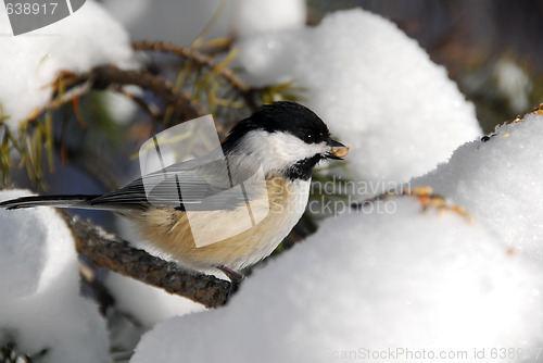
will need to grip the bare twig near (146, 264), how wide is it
1.0 centimeters.
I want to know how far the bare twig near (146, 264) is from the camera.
31.3 centimeters.
